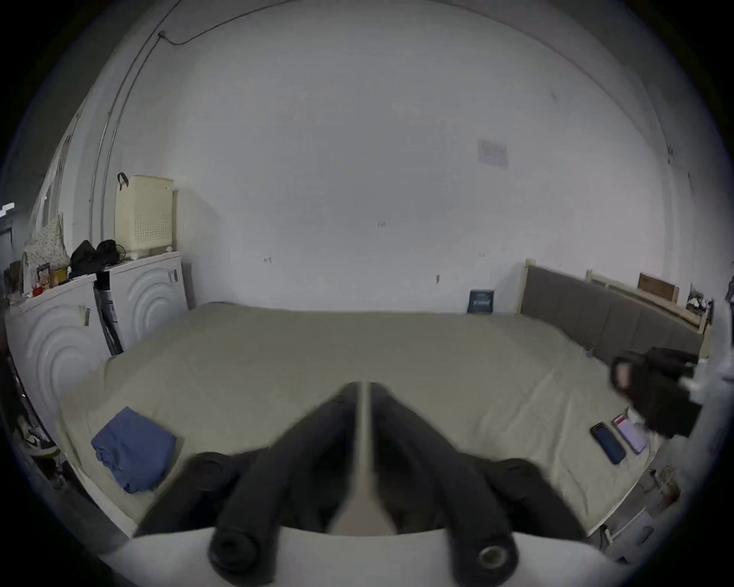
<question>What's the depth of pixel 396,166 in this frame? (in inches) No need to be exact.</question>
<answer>Estimated at 40 in.</answer>
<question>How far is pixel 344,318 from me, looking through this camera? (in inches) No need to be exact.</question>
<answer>Approximately 42 in.</answer>
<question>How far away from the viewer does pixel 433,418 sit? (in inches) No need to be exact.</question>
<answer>Estimated at 18 in.</answer>
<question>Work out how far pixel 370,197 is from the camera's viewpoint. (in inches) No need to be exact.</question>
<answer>It's roughly 42 in from the lens.</answer>
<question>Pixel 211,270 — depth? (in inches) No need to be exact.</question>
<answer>Somewhere near 46 in.</answer>
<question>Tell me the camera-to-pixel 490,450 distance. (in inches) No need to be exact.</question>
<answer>Depth: 13 in.</answer>
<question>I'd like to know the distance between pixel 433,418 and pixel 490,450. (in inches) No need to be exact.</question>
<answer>Best guess: 6 in.</answer>
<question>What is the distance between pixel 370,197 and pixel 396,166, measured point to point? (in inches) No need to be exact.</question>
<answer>Close to 9 in.</answer>
